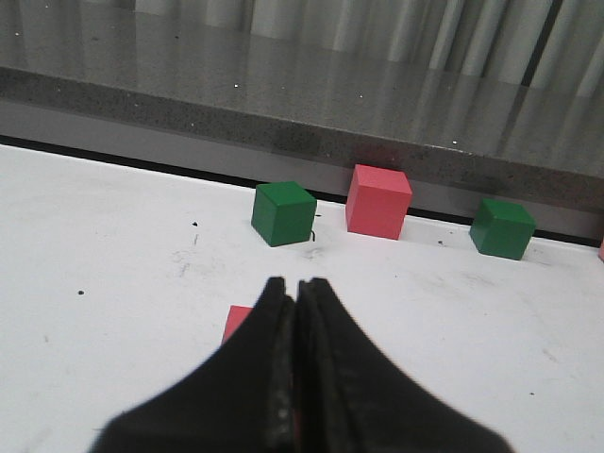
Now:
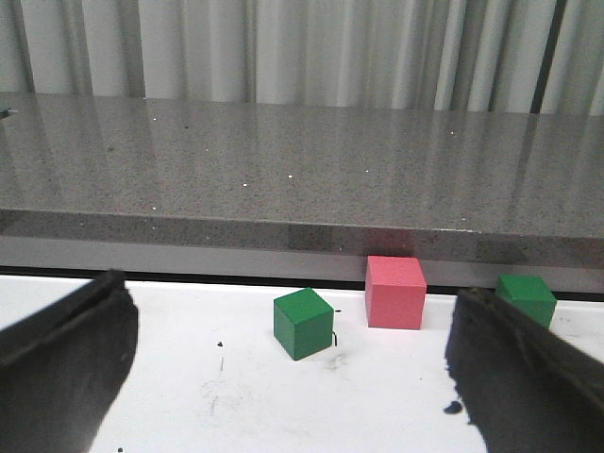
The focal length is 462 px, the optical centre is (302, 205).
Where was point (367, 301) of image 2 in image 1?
[349, 208]
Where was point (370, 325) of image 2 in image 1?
[349, 229]
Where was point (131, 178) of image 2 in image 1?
[115, 62]
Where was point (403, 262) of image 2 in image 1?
[390, 173]
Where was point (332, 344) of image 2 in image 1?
[310, 240]
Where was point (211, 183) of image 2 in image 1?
[200, 79]
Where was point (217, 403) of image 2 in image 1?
[188, 268]
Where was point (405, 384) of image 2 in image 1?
[380, 278]
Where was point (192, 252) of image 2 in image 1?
[174, 139]
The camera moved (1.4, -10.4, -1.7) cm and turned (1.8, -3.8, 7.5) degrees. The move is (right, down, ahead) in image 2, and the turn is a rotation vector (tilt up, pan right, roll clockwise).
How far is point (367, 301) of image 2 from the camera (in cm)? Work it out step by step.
Match in image 1: (349, 208)
Lens distortion: small
Without the rotation = (349, 208) rotated by (-1.8, 3.8, -7.5) degrees = (381, 214)
Disparity in y = 214 − 301 = -87 px
Pixels from centre = 214 − 205 = 9 px
Depth = (focal length × move down − pixels from centre × move ahead) ÷ disparity = (462 × (-10.4) − 9 × (-1.7)) ÷ (-87) = (-4804.8 − (-15.3)) ÷ (-87) = -4789.5 ÷ (-87) = 55.1 cm
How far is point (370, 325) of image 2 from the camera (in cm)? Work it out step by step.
Match in image 1: (349, 229)
Lens distortion: small
Without the rotation = (349, 229) rotated by (-1.8, 3.8, -7.5) degrees = (384, 235)
Disparity in y = 235 − 325 = -90 px
Pixels from centre = 235 − 205 = 30 px
Depth = (focal length × move down − pixels from centre × move ahead) ÷ disparity = (462 × (-10.4) − 30 × (-1.7)) ÷ (-90) = (-4804.8 − (-51)) ÷ (-90) = -4753.8 ÷ (-90) = 52.8 cm
